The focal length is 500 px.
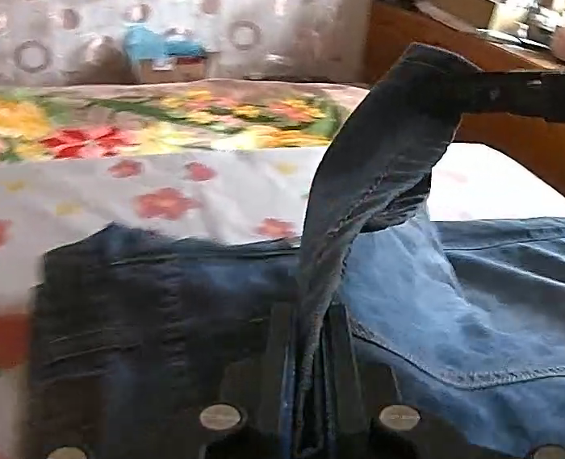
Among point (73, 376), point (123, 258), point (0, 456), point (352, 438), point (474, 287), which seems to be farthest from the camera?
point (474, 287)

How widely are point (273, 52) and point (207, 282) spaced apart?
206.9 cm

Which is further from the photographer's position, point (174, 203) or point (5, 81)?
point (5, 81)

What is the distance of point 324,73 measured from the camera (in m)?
2.343

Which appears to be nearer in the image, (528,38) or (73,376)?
(73,376)

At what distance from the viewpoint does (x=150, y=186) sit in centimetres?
46.8

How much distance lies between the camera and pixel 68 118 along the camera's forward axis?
3.964ft

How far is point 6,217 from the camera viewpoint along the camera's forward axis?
395mm

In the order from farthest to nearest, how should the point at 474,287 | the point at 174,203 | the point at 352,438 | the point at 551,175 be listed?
the point at 551,175 → the point at 174,203 → the point at 474,287 → the point at 352,438

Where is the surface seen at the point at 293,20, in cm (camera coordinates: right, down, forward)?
(4.3, -95.3, 213.1)

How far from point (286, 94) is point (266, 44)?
76.1 centimetres

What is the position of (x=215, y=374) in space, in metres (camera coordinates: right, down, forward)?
(-0.037, 0.079, 0.262)

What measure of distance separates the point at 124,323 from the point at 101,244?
0.189ft

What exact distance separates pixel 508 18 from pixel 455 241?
1.720 meters

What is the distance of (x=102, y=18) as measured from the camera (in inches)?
72.35

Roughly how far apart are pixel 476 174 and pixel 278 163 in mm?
251

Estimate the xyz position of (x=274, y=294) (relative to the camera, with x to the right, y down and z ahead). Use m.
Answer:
(-0.005, 0.040, 0.307)

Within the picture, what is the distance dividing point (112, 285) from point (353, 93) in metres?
1.481

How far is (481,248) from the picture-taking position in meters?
0.432

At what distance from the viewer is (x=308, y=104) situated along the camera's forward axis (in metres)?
1.501

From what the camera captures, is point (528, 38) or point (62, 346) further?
point (528, 38)

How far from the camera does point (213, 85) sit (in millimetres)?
1491

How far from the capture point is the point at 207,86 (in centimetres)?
148.3
